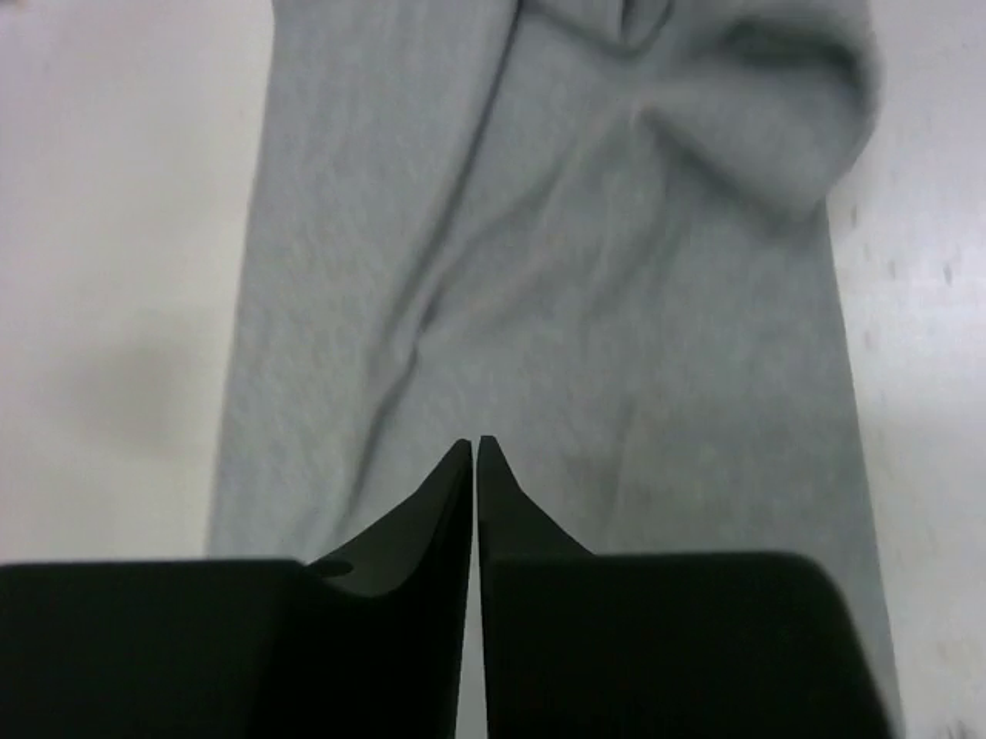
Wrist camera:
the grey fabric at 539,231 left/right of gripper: right
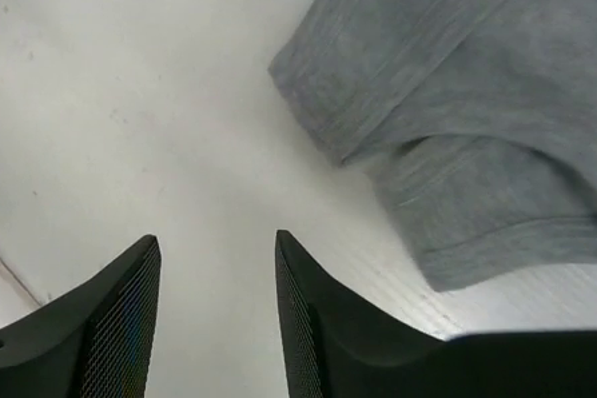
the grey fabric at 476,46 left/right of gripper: right
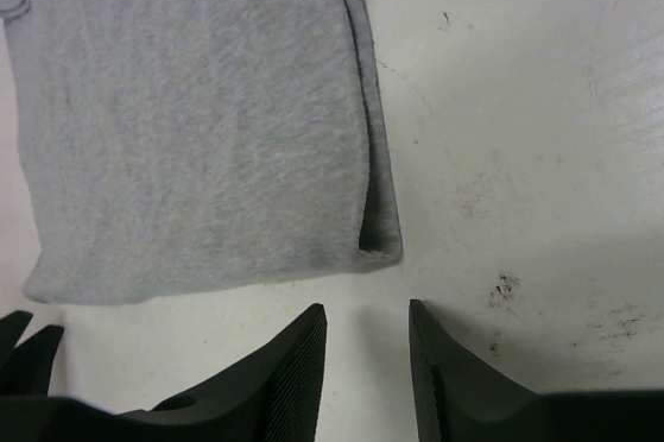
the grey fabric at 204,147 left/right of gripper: left
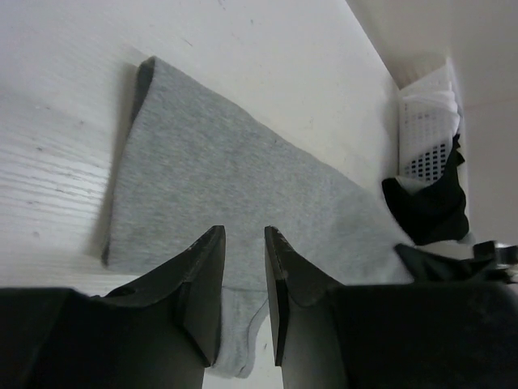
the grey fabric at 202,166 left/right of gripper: left
